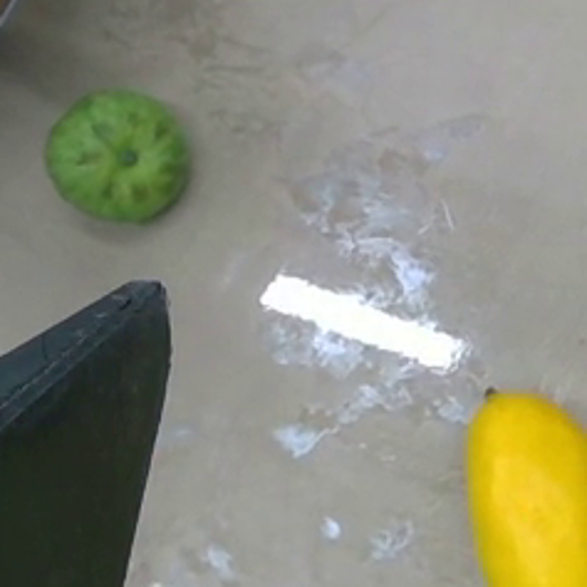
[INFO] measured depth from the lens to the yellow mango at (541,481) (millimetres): 406
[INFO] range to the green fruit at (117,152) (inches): 20
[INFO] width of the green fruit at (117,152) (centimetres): 7
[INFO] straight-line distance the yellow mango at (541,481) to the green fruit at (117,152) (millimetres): 277
